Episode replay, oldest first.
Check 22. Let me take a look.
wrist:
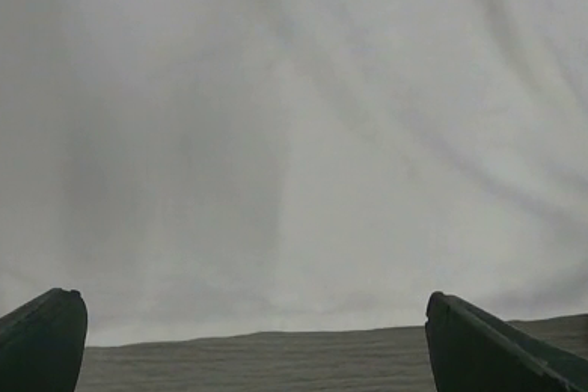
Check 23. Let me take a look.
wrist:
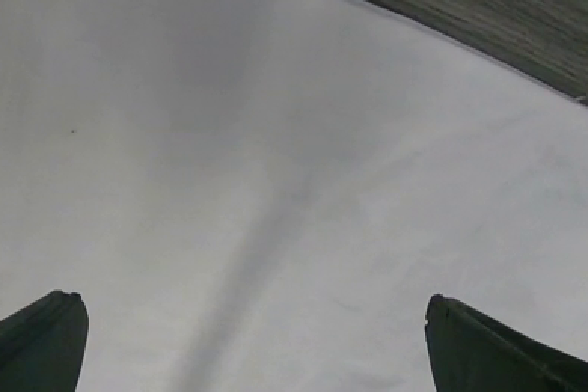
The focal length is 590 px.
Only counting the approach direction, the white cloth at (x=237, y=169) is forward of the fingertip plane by 67 mm.
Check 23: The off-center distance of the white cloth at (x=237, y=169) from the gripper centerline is 7 mm left.
